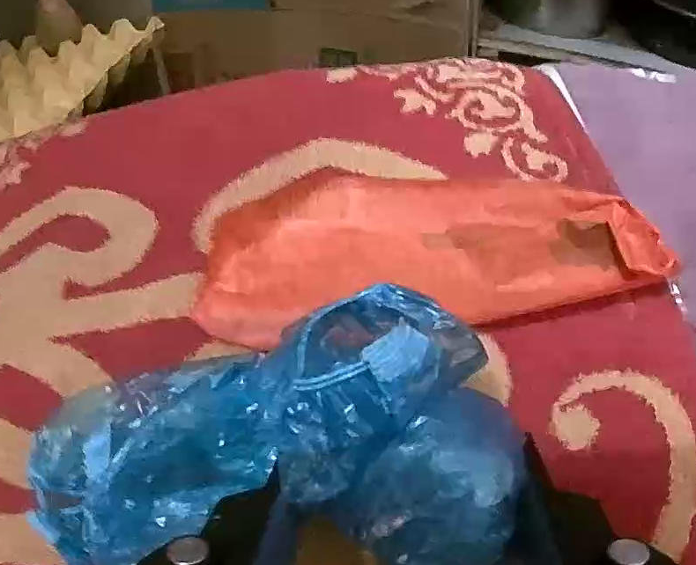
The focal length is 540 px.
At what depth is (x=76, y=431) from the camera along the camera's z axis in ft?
0.36

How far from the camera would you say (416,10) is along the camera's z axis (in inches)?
19.07

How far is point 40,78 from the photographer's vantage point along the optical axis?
18.30 inches

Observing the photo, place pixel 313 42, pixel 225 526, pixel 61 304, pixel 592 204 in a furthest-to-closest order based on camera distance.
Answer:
pixel 313 42, pixel 61 304, pixel 592 204, pixel 225 526

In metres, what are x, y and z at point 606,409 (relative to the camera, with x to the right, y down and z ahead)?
(0.071, 0.035, 0.136)

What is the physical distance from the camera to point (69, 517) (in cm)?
10.3

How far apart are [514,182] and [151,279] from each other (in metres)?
0.13

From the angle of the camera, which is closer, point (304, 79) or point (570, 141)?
point (570, 141)

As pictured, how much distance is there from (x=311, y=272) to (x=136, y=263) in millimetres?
69

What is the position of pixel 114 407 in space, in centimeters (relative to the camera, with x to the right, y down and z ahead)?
(-5.3, 2.7, 11.2)

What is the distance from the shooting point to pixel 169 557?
2.91 inches

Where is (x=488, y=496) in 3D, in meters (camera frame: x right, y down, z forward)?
(0.025, 0.040, 0.093)

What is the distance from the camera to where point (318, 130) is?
0.23 metres

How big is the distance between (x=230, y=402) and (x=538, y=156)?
166mm

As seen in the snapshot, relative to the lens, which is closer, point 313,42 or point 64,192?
point 64,192

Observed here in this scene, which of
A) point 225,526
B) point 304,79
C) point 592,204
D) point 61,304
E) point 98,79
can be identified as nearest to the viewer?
point 225,526

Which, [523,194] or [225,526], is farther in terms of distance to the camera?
[523,194]

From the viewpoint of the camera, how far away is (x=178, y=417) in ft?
0.35

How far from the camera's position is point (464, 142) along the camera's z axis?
22.1cm

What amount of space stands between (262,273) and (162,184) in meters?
0.08

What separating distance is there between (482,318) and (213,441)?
0.288ft

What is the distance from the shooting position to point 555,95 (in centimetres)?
24.0
